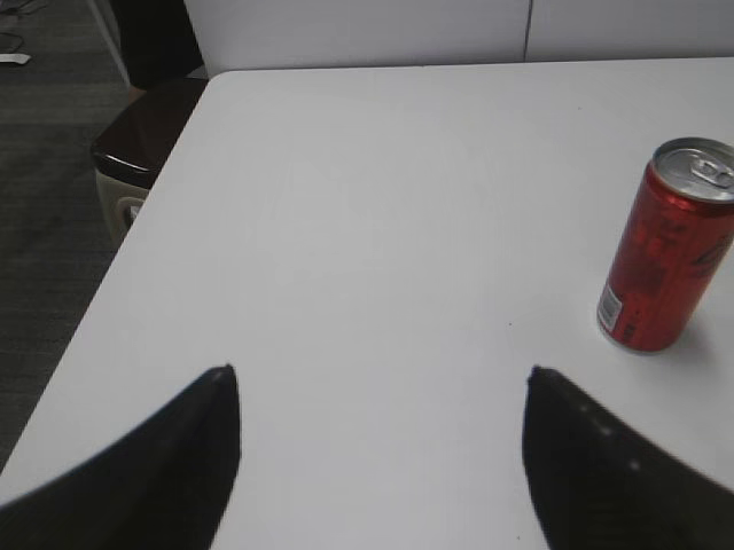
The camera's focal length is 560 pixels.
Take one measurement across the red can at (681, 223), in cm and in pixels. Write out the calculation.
Actual span ~ 14.0 cm
Opposite edges: (638, 349), (711, 140)
Span in the image = sqrt((711 - 638)**2 + (349 - 140)**2) = 221 px
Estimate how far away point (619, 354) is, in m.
0.383
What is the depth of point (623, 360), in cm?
38.0
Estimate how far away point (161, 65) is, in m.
1.052
